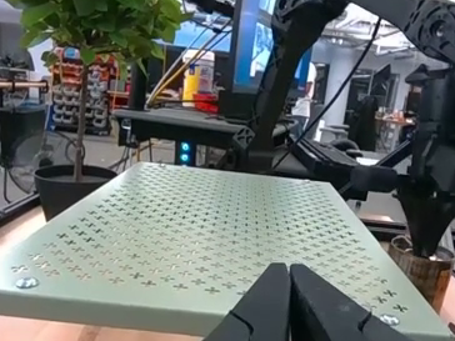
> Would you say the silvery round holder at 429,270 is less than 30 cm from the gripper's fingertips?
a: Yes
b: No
b
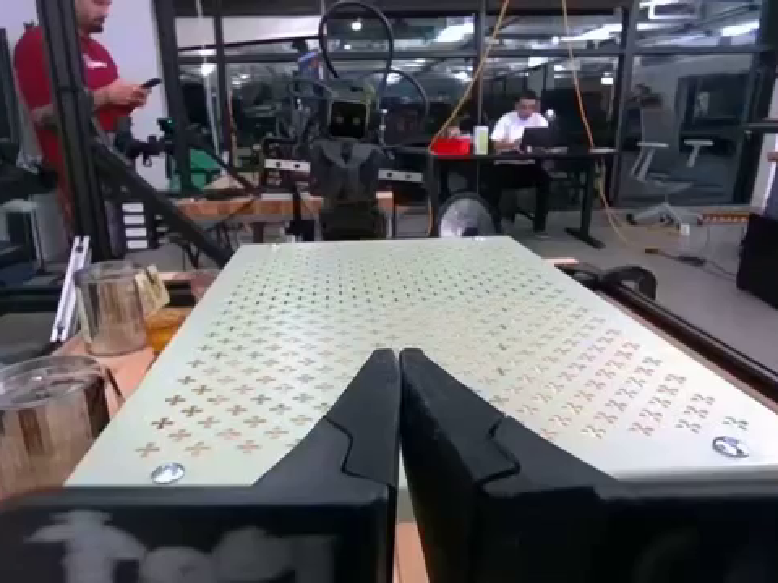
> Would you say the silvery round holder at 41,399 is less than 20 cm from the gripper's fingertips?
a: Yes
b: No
b
